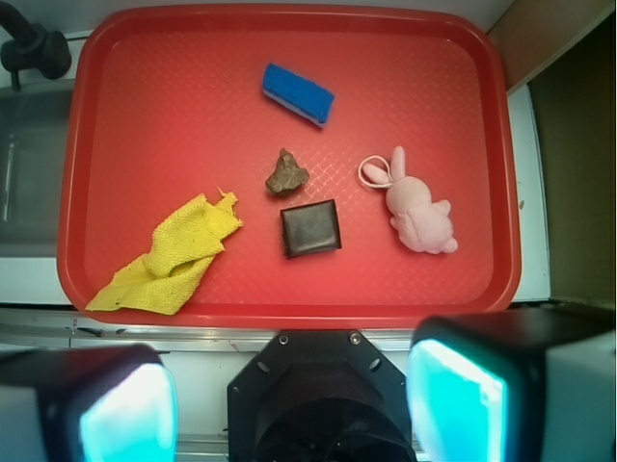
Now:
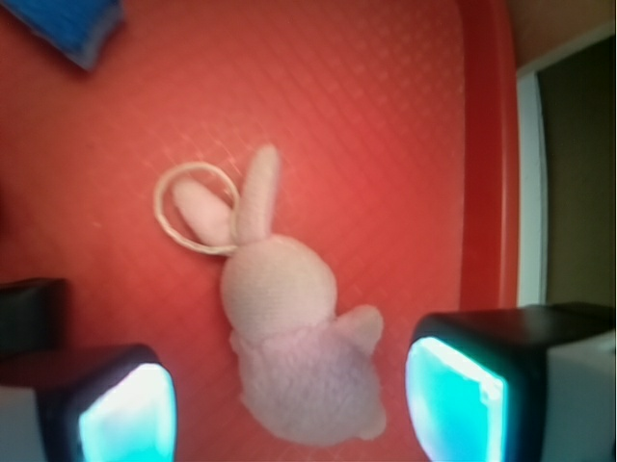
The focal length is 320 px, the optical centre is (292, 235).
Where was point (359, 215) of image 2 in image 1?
[436, 170]
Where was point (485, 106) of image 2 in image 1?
[491, 112]
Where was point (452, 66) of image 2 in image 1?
[473, 95]
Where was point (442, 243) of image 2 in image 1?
[479, 178]
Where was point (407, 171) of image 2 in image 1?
[456, 148]
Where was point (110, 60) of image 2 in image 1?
[330, 122]
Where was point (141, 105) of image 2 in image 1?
[344, 138]
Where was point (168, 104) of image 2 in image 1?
[354, 136]
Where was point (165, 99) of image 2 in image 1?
[352, 134]
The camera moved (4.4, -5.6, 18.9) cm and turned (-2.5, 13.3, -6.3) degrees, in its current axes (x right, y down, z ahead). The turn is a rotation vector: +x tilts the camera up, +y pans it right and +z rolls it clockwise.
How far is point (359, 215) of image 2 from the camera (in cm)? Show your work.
Match in image 1: (436, 170)
Lens distortion: small
Without the rotation = (436, 170) rotated by (2.5, -13.3, 6.3) degrees = (361, 172)
Shift in y = 172 - 215 = -43 px
Pixels from centre = 172 - 235 = -63 px
Depth = (focal length * move down - pixels from centre * move ahead) / shift = (320 * (-5.6) - (-63) * 18.9) / (-43) = (-1792 - (-1190.7)) / (-43) = -601.3 / (-43) = 14.0 cm
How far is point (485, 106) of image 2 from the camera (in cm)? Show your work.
Match in image 1: (491, 112)
Lens distortion: too large to triangulate
Depth by eye: about 14.1 cm
